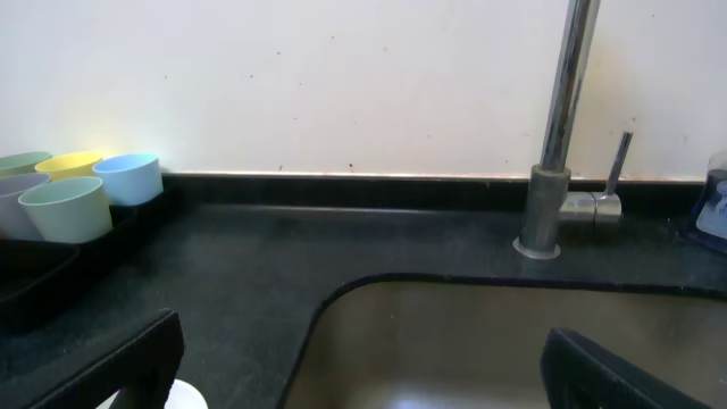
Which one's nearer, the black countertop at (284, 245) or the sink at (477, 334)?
sink
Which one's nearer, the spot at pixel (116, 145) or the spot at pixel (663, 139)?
spot at pixel (663, 139)
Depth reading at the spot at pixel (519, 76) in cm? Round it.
43
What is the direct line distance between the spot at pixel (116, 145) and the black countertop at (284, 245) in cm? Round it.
31
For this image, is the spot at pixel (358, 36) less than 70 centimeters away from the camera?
yes
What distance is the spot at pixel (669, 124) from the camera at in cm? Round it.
44
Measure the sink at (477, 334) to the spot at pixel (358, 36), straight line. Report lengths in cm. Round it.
35
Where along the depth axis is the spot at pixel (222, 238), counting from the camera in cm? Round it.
47
